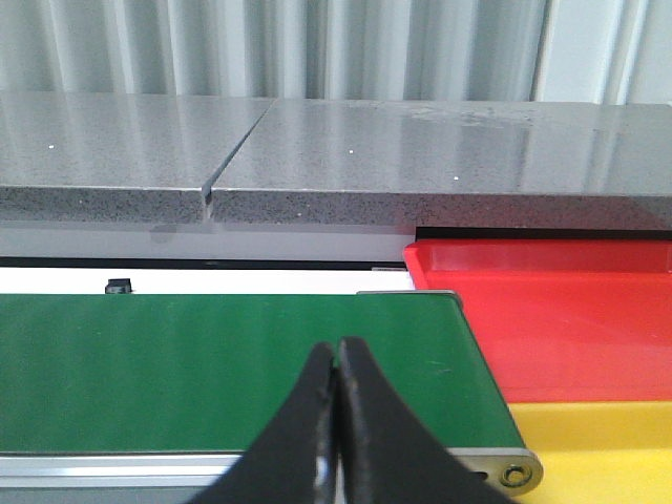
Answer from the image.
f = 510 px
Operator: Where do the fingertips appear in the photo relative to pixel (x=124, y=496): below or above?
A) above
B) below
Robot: A)
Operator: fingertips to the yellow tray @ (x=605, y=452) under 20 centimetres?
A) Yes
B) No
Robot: B)
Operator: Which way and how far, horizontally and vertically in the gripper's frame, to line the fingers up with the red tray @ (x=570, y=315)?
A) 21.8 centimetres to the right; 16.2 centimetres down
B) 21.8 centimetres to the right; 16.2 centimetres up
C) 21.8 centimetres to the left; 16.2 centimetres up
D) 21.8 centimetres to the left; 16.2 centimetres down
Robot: A)
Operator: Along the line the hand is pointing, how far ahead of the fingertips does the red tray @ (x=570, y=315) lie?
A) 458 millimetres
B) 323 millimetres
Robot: B)
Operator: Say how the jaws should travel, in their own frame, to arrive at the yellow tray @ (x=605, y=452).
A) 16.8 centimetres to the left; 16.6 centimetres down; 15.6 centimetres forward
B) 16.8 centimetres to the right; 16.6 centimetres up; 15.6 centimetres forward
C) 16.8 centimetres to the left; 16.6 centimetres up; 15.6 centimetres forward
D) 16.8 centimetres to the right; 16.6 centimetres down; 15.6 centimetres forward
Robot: D)
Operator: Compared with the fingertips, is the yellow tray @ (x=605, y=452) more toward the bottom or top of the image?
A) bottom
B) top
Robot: A)
